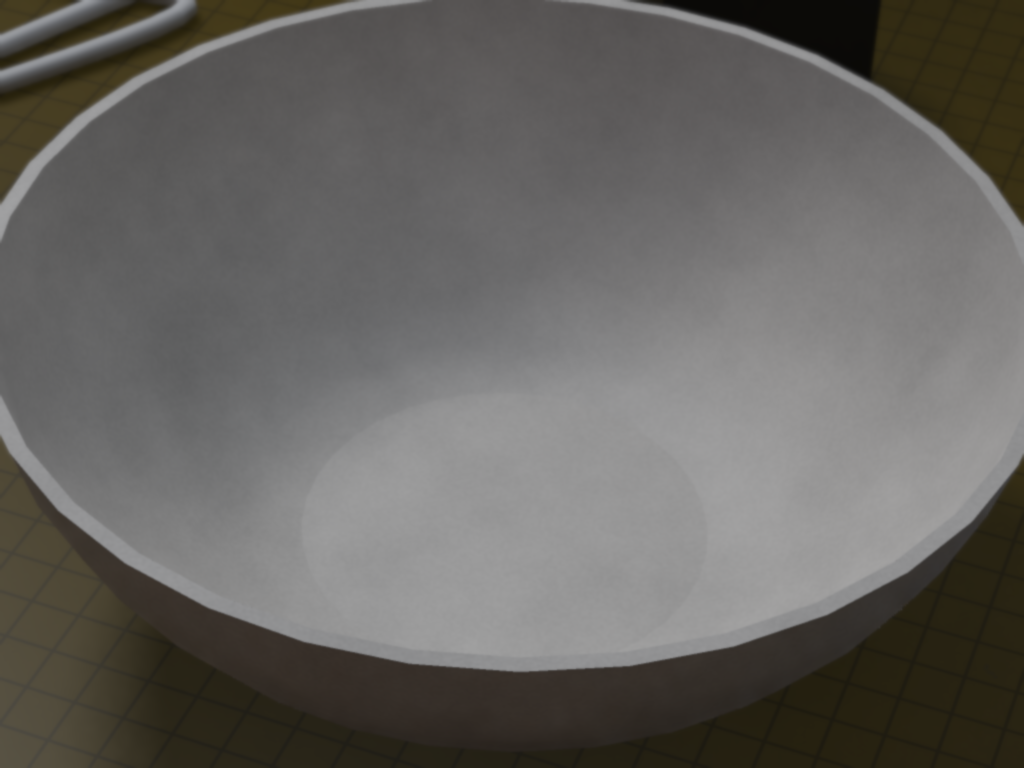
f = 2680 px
The front-to-back separation from the spot at pixel (110, 168) back to the spot at pixel (1020, 200) is 91 millimetres.
The front-to-back separation from the spot at pixel (220, 653) back to the spot at pixel (586, 433) is 112 millimetres.
The front-to-back separation from the spot at pixel (777, 676) back to the spot at pixel (140, 358) is 89 millimetres.
The distance from the bowl at (510, 362) to the spot at pixel (777, 676) is 140 millimetres.
From the lens, the bowl at (510, 362) is about 553 millimetres away.
The camera's distance to the spot at pixel (209, 693) comes out to 488 millimetres.
